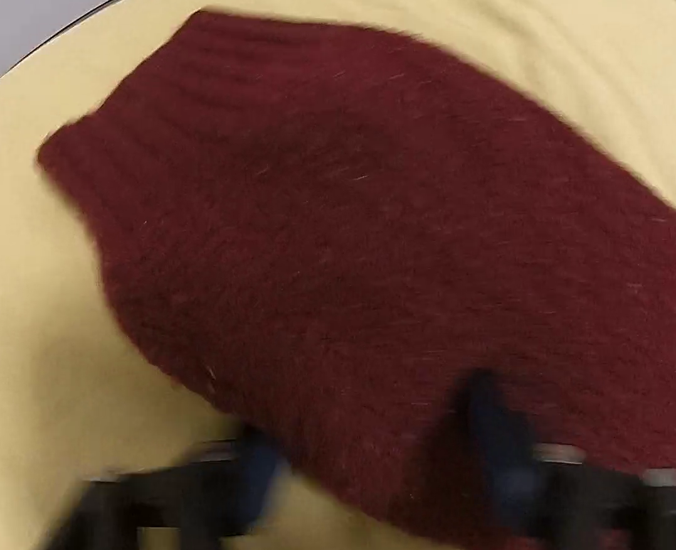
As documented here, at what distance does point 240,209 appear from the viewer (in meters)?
0.121

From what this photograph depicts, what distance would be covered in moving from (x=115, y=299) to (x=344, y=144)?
0.093m

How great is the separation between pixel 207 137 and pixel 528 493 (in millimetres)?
143

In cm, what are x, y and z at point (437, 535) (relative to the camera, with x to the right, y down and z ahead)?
(2.8, 8.1, 9.7)

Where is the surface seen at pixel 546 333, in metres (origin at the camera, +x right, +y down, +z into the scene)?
(0.070, 0.020, 0.116)

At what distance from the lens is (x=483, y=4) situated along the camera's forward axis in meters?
0.171

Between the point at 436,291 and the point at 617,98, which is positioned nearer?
the point at 436,291

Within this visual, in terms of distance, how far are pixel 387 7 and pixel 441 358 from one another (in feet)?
0.546

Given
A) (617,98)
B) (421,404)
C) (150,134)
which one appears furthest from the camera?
(617,98)

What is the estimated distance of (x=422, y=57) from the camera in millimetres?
144

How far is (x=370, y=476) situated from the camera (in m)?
0.100

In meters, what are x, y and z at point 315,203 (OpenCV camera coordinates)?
(-0.008, -0.023, 0.123)

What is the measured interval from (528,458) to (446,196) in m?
0.089

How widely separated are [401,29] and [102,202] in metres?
0.148

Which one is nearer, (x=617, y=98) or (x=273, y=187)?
(x=273, y=187)

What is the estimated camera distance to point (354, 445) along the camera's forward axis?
0.102 m

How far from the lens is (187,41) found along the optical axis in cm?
14.1

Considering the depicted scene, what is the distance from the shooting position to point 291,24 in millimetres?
144

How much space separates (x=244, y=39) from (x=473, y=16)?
0.401 feet

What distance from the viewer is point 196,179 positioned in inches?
4.86

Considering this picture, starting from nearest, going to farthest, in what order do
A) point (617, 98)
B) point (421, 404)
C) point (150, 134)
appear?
point (421, 404) → point (150, 134) → point (617, 98)

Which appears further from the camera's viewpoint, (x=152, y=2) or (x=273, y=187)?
(x=152, y=2)

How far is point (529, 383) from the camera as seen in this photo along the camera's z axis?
0.367 ft
